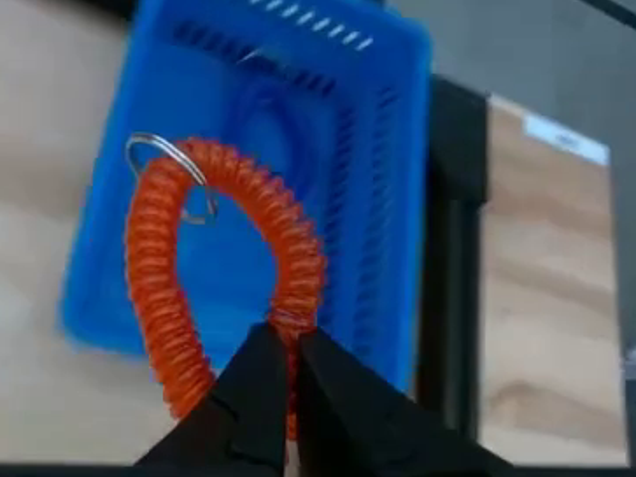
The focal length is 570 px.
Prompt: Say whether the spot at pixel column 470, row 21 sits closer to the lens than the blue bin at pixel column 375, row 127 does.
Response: No.

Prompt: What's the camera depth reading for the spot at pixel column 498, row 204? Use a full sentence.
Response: The spot at pixel column 498, row 204 has a depth from the camera of 32.7 centimeters.

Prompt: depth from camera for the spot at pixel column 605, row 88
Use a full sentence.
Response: By my estimate, the spot at pixel column 605, row 88 is 197.7 centimeters from the camera.

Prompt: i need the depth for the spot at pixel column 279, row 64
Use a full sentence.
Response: The spot at pixel column 279, row 64 appears at a camera distance of 25.6 centimeters.

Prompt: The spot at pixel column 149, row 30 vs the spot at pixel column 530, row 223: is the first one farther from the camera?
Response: No.

